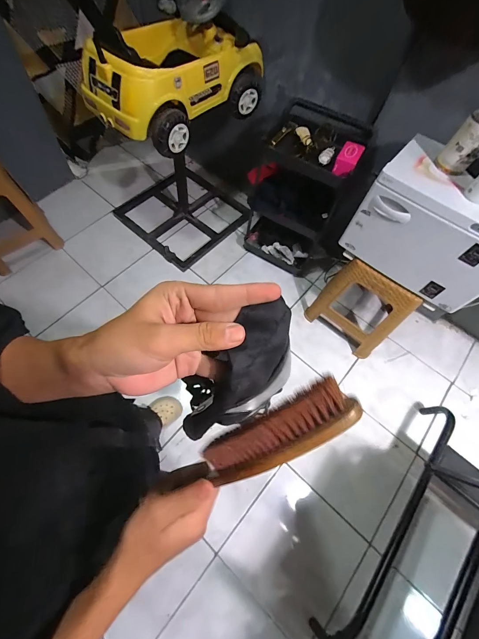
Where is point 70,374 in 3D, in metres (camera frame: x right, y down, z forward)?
(-0.132, 0.042, 0.219)

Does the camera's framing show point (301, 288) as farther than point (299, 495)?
Yes

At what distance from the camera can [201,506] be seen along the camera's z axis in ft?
0.938

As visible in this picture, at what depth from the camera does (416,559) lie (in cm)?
112.1

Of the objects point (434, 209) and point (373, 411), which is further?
point (373, 411)

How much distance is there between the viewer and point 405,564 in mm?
1122

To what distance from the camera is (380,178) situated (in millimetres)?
862

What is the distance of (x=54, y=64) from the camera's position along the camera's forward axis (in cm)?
128.6

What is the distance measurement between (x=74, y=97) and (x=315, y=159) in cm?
134.9

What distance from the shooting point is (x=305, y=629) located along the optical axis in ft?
3.292

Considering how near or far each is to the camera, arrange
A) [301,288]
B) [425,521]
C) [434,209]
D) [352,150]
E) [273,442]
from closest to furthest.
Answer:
[273,442], [434,209], [352,150], [425,521], [301,288]

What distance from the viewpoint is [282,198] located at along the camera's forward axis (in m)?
1.360

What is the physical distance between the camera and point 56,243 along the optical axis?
1535mm

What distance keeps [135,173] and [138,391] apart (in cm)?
206.0

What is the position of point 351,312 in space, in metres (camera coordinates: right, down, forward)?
(0.590, -0.050, 1.587)

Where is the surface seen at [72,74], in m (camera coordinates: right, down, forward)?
(-0.852, -1.248, 1.347)

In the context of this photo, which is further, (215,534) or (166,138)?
(215,534)

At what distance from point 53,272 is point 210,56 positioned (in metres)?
1.288

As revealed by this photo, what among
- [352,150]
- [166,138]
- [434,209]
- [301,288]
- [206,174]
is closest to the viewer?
[434,209]

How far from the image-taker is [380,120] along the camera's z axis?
1061mm

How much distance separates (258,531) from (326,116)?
1.653 metres

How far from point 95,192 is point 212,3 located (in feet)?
4.139

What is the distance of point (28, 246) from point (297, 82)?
1580 millimetres
